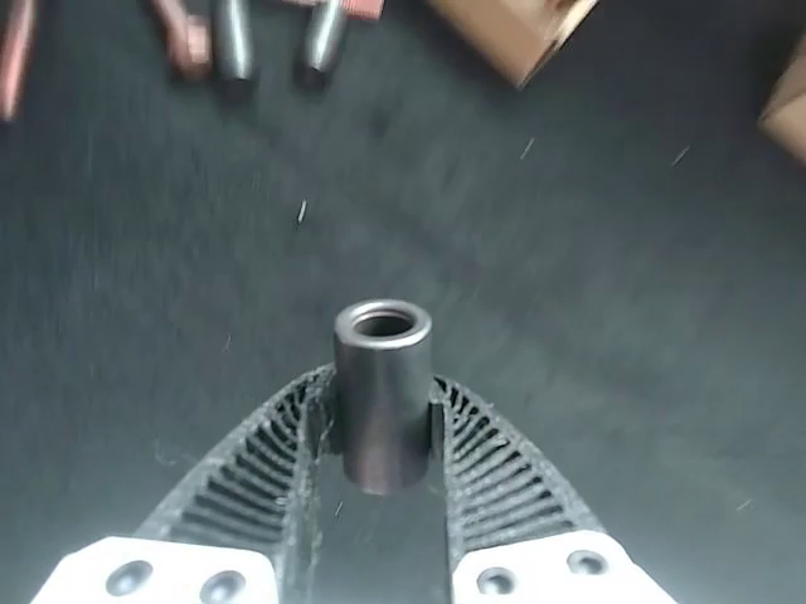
length estimate for the dark sleeve (cm) = 4.3
the dark sleeve measured width (cm) = 2.4
measured depth of the dark sleeve (cm) = 11.9
